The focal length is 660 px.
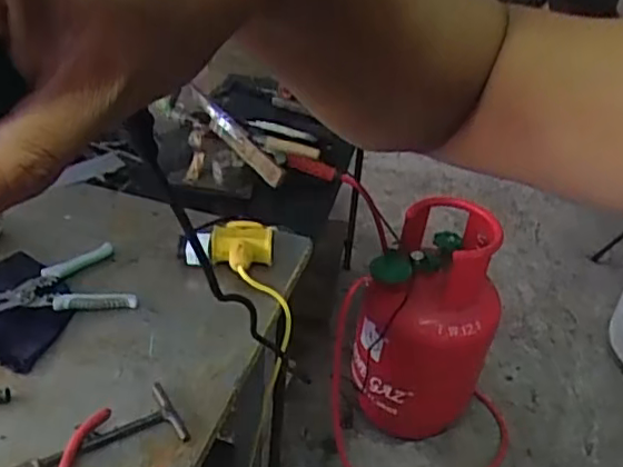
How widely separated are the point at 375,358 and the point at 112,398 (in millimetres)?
839

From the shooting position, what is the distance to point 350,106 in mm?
329

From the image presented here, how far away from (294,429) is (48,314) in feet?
3.009

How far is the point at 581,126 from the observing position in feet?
1.066

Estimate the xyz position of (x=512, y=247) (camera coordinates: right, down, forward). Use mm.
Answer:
(738, 51, 2470)

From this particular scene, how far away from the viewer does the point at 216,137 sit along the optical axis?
1.343m

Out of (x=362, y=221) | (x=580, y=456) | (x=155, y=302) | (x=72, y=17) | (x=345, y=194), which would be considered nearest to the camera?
(x=72, y=17)

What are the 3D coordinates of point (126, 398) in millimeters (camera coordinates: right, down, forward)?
(-203, 181, 718)

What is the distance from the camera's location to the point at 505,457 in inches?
63.95

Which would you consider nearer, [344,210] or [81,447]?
[81,447]

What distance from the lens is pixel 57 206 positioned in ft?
3.121

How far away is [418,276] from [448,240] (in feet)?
0.352

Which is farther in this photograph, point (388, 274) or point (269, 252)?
point (388, 274)

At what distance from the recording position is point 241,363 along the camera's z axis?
0.767m

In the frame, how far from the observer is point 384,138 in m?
0.385

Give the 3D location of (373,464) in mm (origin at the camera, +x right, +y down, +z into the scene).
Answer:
(145, 545, 1571)

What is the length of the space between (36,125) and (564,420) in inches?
71.01

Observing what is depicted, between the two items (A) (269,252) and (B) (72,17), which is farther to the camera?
(A) (269,252)

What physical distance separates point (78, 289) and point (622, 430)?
1.466m

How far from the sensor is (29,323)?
30.62 inches

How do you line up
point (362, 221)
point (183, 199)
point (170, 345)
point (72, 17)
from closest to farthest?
point (72, 17)
point (170, 345)
point (183, 199)
point (362, 221)

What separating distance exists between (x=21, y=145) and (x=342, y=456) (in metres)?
1.505

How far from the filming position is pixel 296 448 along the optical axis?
1555 mm
